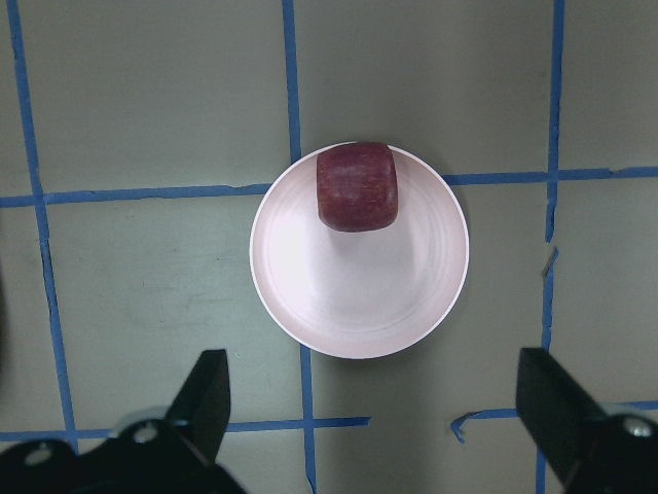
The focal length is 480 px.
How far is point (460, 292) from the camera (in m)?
0.467
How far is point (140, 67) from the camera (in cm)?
42.5
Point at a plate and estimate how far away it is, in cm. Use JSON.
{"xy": [355, 295], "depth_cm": 46.0}
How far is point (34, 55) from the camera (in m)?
0.421
